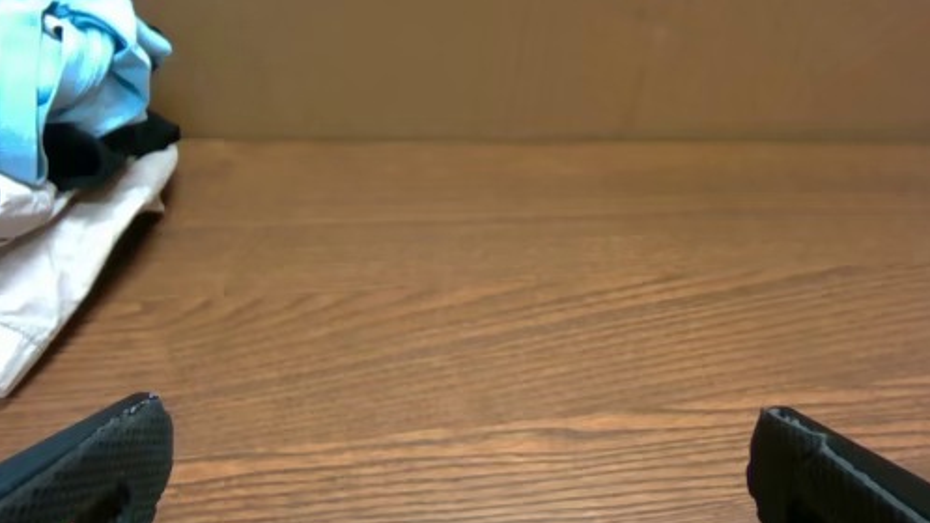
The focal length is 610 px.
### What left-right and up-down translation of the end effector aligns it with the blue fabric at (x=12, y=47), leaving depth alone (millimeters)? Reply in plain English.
230 millimetres left and 14 millimetres up, roughly.

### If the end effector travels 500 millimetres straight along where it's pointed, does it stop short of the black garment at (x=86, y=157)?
No.

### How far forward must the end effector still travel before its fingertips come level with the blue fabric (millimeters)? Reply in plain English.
That'd be 239 millimetres.

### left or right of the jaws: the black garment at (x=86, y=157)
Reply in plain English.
Left!

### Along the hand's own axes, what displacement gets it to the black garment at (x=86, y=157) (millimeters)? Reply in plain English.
Move the gripper 211 millimetres left, 47 millimetres down and 244 millimetres forward.

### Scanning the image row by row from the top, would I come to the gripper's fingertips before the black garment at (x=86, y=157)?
No.

